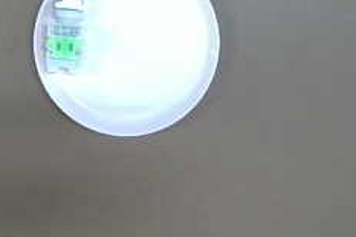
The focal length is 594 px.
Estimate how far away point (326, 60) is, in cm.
60.2
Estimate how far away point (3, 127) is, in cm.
61.5
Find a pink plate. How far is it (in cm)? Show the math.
Location: (158, 34)
Edge pixels: (34, 43), (219, 43)
Size in the image = 219 - 34 = 185 px
Real size ≈ 18.4 cm
Distance from the camera = focal length · real size / size in the image = 594 · 18.4 / 185 = 59.1 cm
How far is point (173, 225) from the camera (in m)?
0.624
